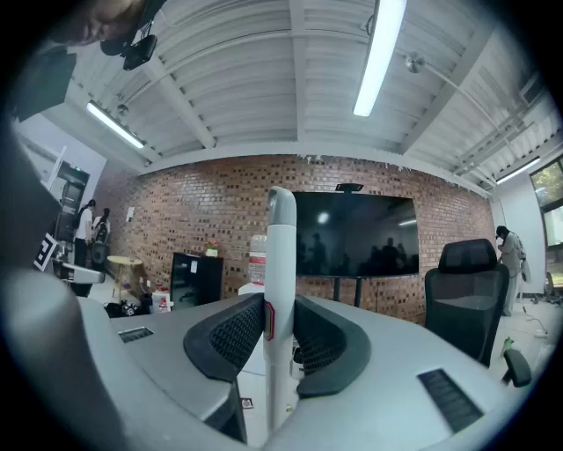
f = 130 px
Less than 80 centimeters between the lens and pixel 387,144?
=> No
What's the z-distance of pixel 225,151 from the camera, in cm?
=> 193.4
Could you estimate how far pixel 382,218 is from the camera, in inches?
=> 41.2
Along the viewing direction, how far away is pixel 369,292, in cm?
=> 129.6
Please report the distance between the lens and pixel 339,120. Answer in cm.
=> 157.5
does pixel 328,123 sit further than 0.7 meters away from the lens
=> Yes
